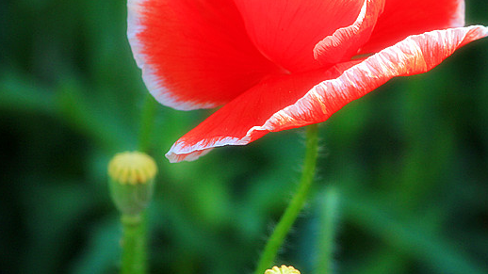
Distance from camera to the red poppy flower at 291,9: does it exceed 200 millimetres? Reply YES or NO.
YES
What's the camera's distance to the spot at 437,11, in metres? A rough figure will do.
0.27 metres
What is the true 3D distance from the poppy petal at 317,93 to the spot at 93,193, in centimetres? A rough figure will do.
20 centimetres
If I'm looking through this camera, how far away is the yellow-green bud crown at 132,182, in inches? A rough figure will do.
10 inches
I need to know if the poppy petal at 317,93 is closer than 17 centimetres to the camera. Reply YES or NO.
NO
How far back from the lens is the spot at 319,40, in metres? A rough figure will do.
0.25 metres
